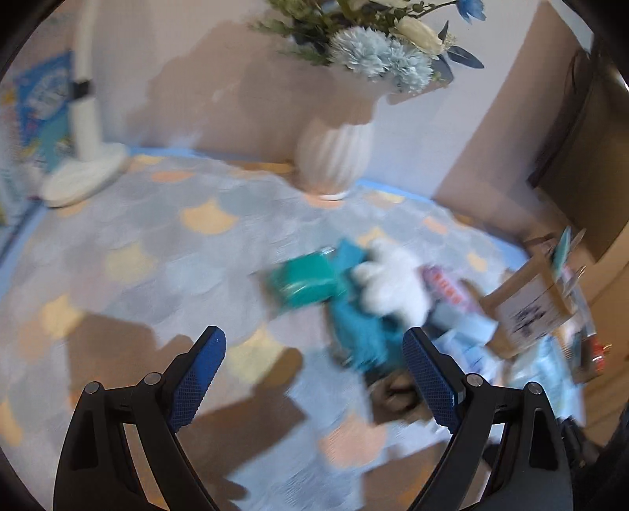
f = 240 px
Operator: What distance is the point at column 187, row 161 from the camera at (centimetres)?
Robot: 29.2
Operator: is the camera less than 8 centimetres away from the point at column 383, row 451
(Y/N)
Robot: N
Operator: Give me the range from the camera to the point at column 269, row 356. I need it in centimetres.
Robot: 16.7
